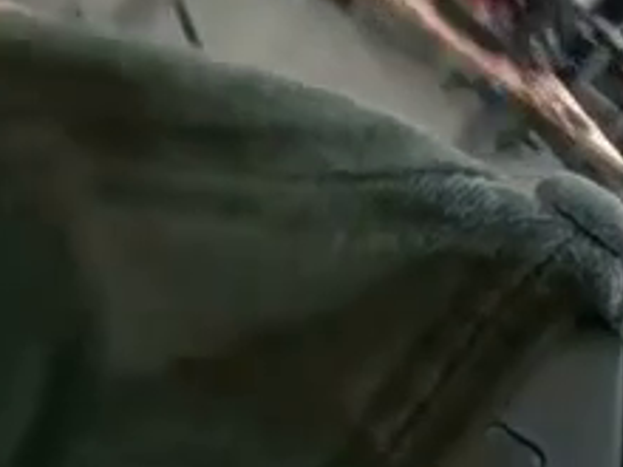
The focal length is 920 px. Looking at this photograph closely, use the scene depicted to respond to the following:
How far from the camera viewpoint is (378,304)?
12.4cm

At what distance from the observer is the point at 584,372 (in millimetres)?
83

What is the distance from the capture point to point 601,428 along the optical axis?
0.07m

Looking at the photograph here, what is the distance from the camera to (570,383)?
3.15 inches

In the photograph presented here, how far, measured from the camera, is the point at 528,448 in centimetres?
6.9

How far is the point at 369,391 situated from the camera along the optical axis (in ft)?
0.40

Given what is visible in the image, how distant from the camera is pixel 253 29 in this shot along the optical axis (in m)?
3.64
